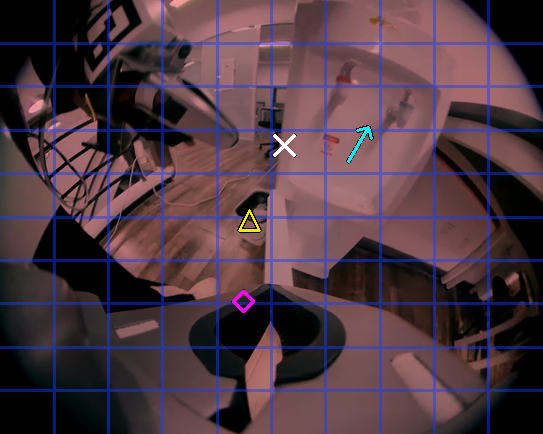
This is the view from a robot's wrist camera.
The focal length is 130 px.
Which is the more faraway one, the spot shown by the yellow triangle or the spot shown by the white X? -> The spot shown by the yellow triangle is farther.
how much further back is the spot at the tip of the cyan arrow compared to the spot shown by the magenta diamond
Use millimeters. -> Depth difference is 103 mm.
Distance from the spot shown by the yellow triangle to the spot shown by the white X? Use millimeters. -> About 390 mm apart.
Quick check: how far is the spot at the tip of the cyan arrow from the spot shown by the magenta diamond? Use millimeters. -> Approximately 326 mm.
